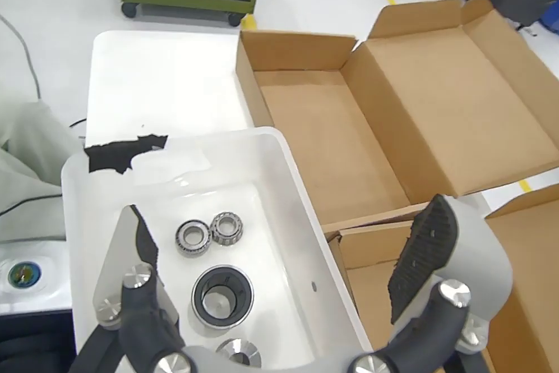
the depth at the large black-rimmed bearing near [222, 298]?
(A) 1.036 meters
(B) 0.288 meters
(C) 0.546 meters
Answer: (B) 0.288 meters
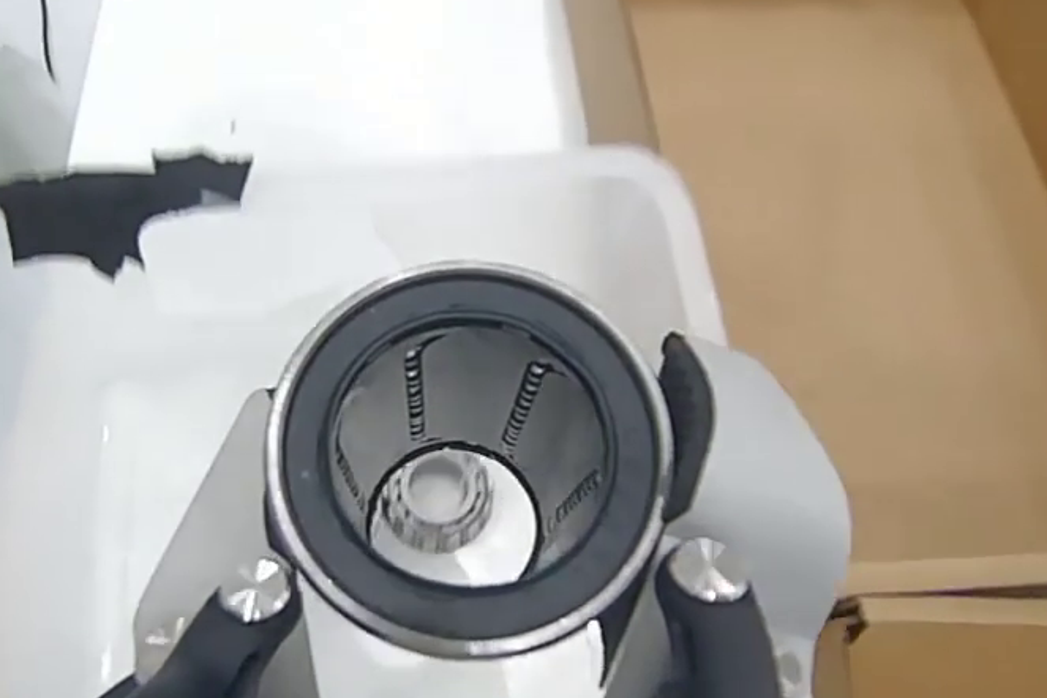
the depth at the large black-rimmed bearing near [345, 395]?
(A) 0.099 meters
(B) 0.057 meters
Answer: (A) 0.099 meters
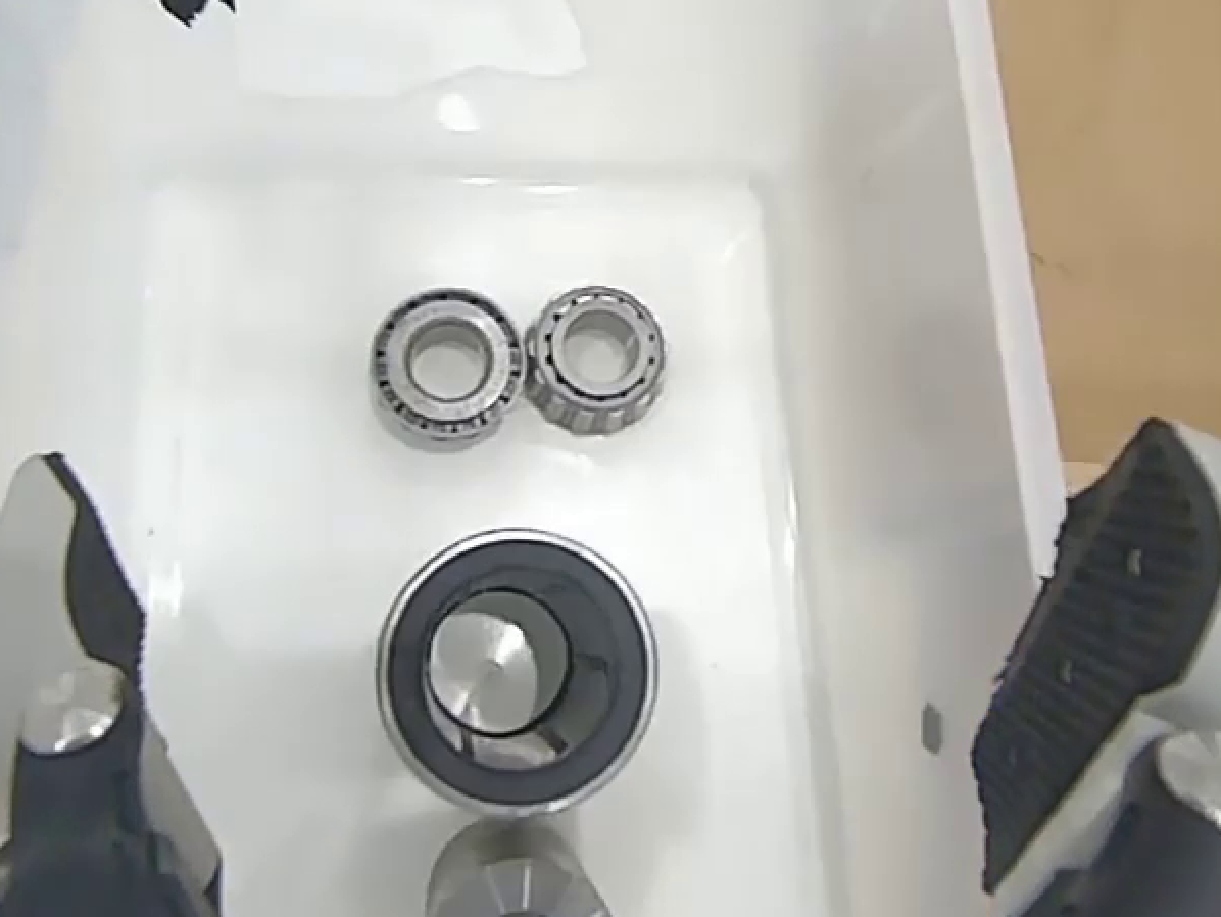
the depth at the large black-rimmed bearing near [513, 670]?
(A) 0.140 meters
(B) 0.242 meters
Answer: (B) 0.242 meters
